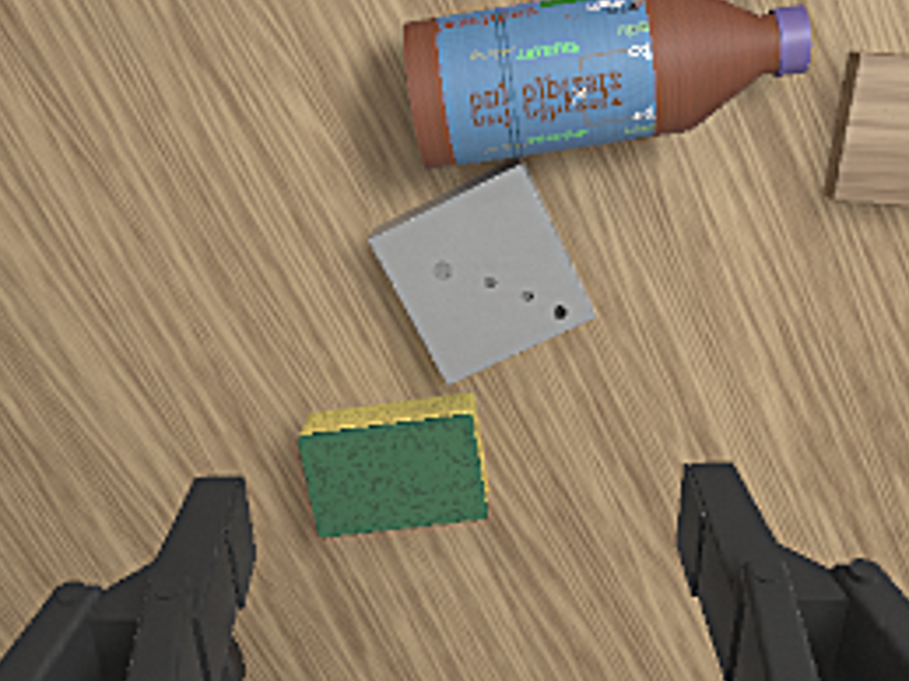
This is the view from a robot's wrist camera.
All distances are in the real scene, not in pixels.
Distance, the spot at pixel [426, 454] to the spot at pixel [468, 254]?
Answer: Approx. 10.9 cm
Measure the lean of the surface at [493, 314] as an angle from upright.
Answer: Approx. 90 deg
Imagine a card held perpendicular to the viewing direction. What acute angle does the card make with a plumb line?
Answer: Approx. 71 deg
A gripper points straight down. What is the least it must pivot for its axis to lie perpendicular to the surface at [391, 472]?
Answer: Approx. 0 deg
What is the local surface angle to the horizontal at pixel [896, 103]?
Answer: Approx. 0 deg
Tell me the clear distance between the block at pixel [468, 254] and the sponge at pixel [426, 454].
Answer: Approx. 1.5 cm
